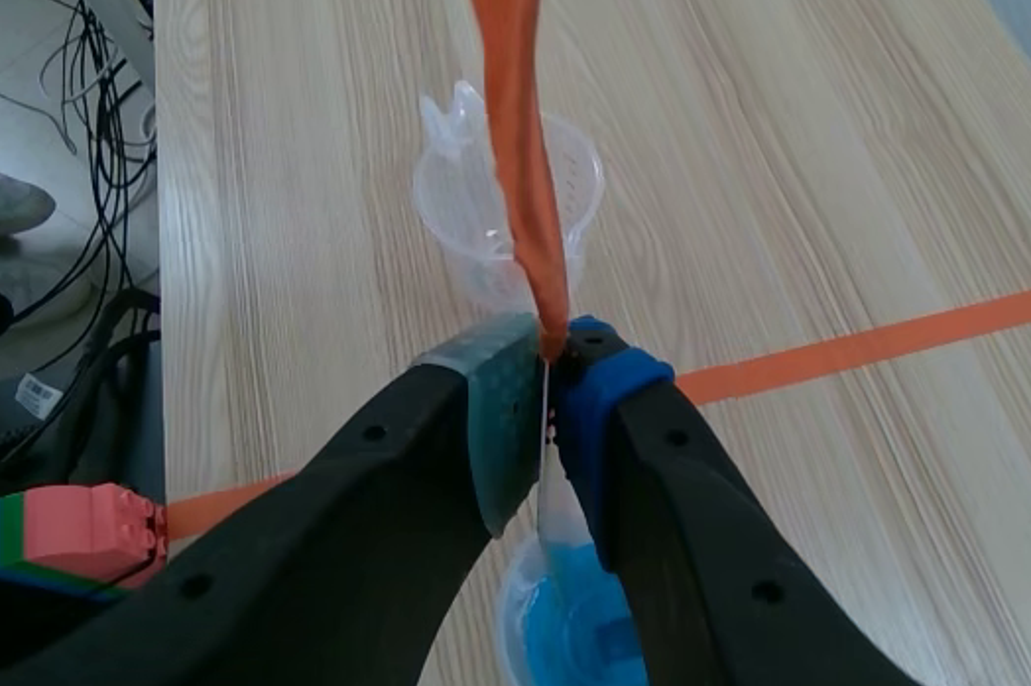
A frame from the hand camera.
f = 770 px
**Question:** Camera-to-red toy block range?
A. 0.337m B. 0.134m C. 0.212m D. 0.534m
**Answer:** A.

